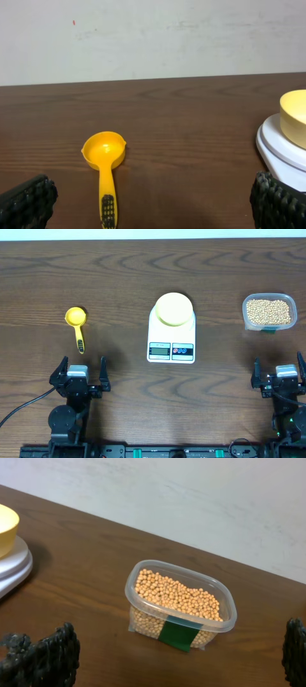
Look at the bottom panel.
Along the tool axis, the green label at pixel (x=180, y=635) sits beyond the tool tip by 0.145 meters.
